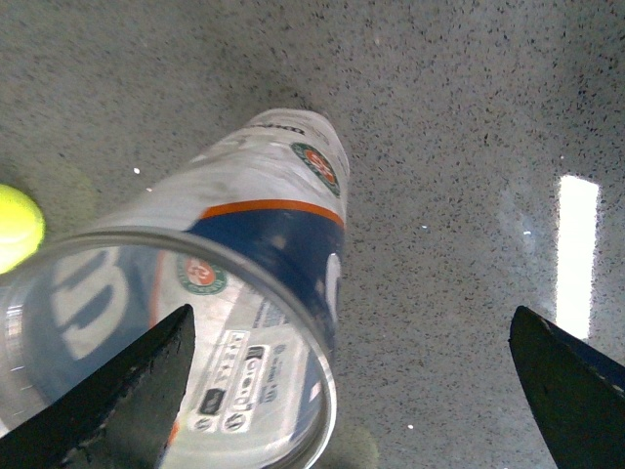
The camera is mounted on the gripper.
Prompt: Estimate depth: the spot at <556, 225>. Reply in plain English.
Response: The range from the camera to the spot at <556, 225> is 0.265 metres.

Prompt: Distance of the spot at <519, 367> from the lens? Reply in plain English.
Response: The z-distance from the camera to the spot at <519, 367> is 0.096 metres.

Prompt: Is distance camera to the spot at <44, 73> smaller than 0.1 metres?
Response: No.

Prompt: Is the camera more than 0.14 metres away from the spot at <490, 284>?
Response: Yes.

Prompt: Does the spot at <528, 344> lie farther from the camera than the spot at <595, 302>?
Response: No.

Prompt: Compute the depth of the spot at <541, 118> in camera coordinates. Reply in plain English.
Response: From where the picture was taken, the spot at <541, 118> is about 0.238 metres away.

